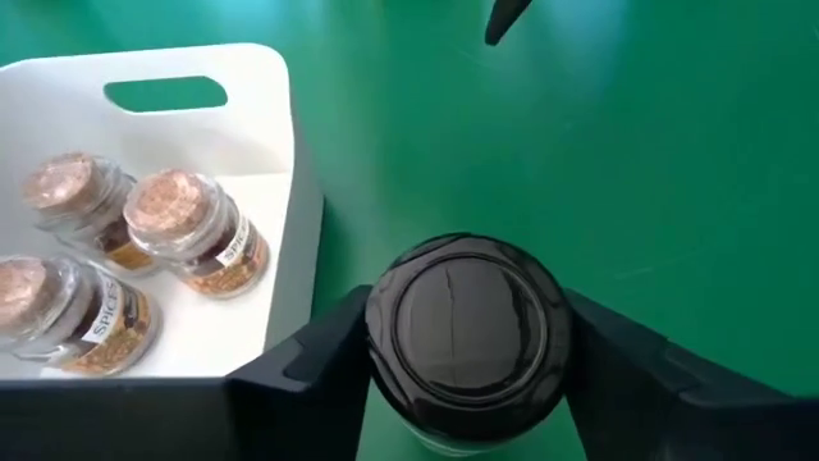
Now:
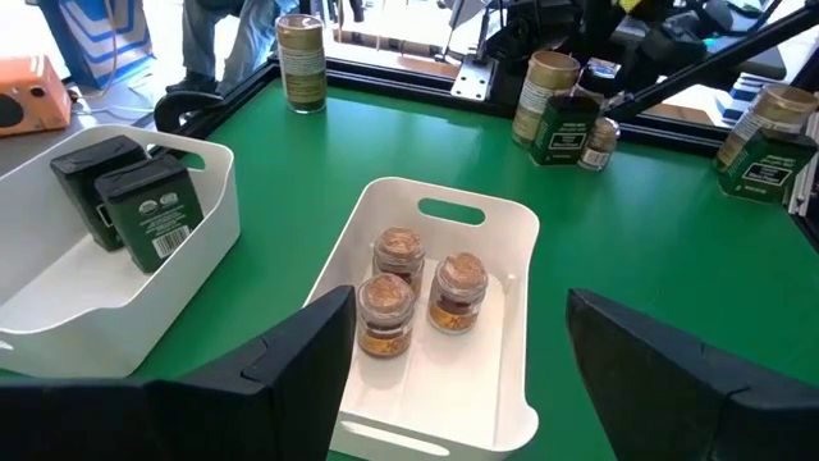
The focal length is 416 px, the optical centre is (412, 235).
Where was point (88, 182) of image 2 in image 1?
out of view
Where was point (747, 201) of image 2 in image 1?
out of view
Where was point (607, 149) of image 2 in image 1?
out of view
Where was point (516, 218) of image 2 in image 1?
[263, 73]
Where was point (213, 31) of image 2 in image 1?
out of view
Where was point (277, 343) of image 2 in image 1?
on the gripper
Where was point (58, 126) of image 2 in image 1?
out of view
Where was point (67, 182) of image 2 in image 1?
out of view
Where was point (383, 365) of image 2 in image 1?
hidden
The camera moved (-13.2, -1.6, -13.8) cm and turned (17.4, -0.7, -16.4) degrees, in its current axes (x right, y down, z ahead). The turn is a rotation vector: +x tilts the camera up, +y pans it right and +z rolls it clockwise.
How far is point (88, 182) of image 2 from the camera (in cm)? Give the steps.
Match in image 1: out of view, so can't triangulate
Depth ≈ 31.4 cm
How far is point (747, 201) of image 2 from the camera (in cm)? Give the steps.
Match in image 1: out of view, so can't triangulate
Depth ≈ 50.9 cm
